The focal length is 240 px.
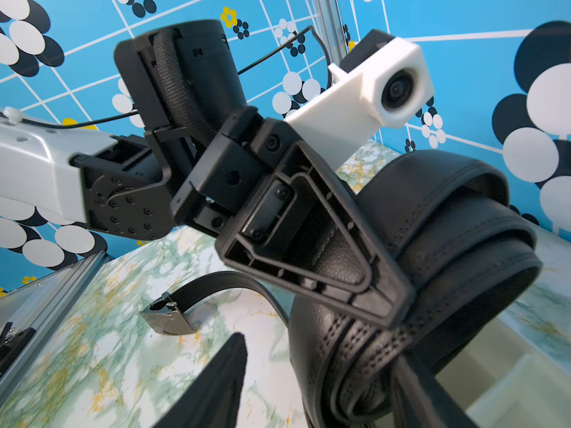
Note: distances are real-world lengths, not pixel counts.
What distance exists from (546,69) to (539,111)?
3.5 cm

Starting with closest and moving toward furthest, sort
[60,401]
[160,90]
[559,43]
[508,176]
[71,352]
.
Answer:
[160,90]
[559,43]
[508,176]
[60,401]
[71,352]

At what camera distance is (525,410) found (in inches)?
5.90

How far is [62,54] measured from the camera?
48.2cm

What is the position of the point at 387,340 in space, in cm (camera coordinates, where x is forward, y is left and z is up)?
(7.2, -3.2, -3.6)

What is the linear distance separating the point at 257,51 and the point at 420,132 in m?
0.380

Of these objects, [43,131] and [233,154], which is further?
[43,131]

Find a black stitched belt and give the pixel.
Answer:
[453, 230]

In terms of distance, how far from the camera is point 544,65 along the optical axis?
190 mm

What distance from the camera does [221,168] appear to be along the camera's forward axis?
115 mm

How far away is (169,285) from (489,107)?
513 millimetres

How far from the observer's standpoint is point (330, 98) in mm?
124

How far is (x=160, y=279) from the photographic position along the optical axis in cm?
45.1

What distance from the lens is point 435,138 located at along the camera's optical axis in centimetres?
35.6

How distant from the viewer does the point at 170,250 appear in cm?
52.0

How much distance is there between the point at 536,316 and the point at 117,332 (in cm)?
50.3

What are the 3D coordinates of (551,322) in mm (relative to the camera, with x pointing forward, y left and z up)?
(177, -216, -83)

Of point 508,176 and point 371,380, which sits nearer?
point 371,380
